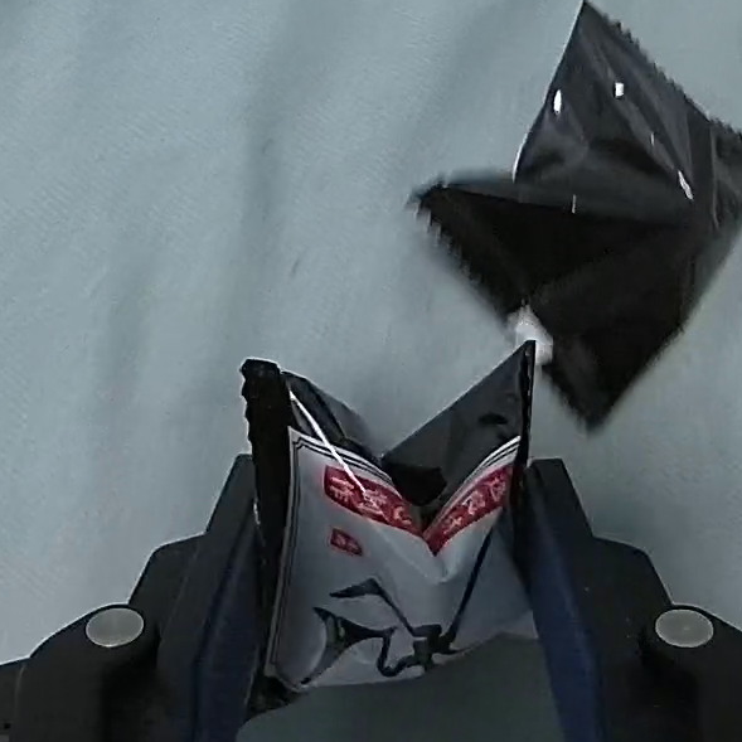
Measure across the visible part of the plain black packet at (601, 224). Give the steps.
True size ≈ 4.4 cm
Edge pixels: (519, 153), (695, 307)
Size in pixels = √((695 - 519)² + (307 - 153)²) = 234 px
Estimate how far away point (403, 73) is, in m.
0.158
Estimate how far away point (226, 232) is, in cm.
14.2
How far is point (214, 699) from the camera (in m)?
0.072
